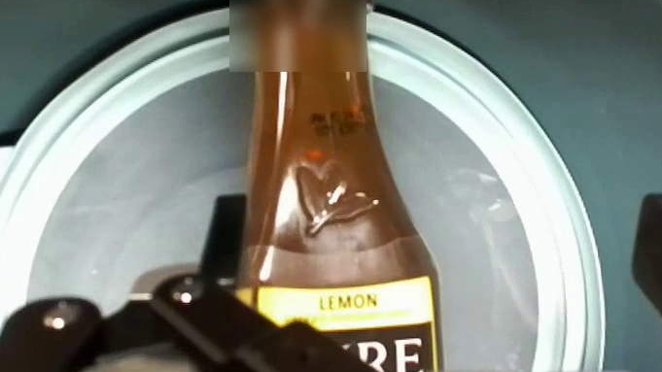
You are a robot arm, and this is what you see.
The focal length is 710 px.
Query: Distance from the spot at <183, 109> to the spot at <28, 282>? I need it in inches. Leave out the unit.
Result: 3.1
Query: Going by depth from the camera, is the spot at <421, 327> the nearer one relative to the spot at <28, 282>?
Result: yes
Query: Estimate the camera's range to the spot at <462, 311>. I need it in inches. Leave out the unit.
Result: 10.6
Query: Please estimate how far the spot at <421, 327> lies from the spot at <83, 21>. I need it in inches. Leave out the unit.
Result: 5.3
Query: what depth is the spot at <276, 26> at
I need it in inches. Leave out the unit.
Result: 8.2
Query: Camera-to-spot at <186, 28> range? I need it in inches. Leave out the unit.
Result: 9.4
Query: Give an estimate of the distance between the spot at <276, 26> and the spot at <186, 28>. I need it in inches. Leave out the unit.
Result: 1.8
